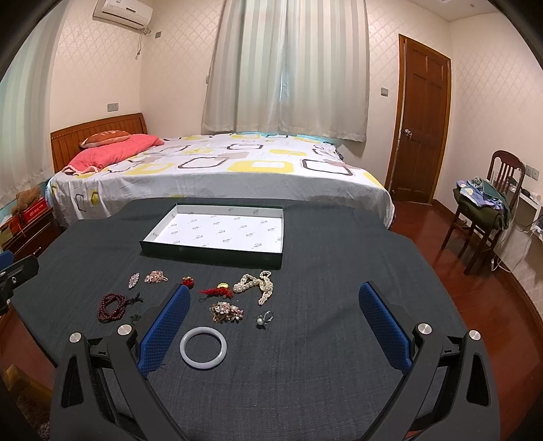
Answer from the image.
Based on this photo, what's the distance between the shallow tray at pixel 210,253 and the spot at 369,109? Roughly is fine. ~2.1 m.
is the spot at 369,109 closer than 1 m to the camera No.
I need to know which is nearer the camera, the closed door at pixel 421,119 or the shallow tray at pixel 210,253. The shallow tray.
i need the depth for the spot at 430,150
Roughly is fine. ~1.8 m.
Figure out whether the spot at 235,129 or the spot at 394,229 is nearer the camera. The spot at 394,229.
How much farther away does the spot at 324,170 sit than the spot at 340,242? Roughly is fine. ~0.3 m.
the depth at the spot at 154,107? Roughly is fine. ~1.8 m.
So how far is the spot at 430,150 from the closed door at pixel 421,119? Roughly is fine. ~0.4 m.
